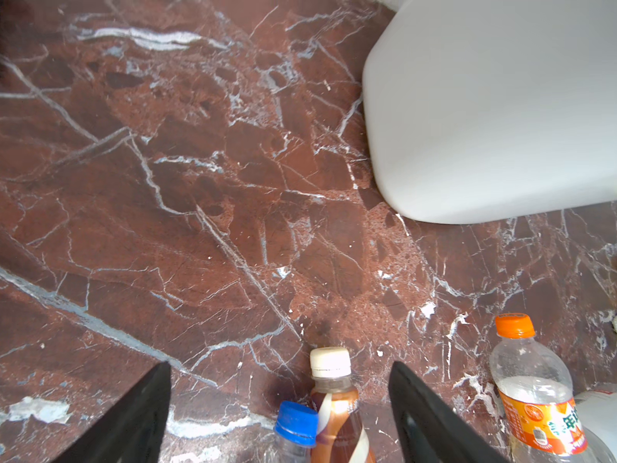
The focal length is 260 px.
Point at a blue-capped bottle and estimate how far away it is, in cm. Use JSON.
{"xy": [297, 420], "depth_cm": 18.3}
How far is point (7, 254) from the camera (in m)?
0.171
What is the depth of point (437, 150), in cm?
20.3
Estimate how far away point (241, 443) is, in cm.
19.8
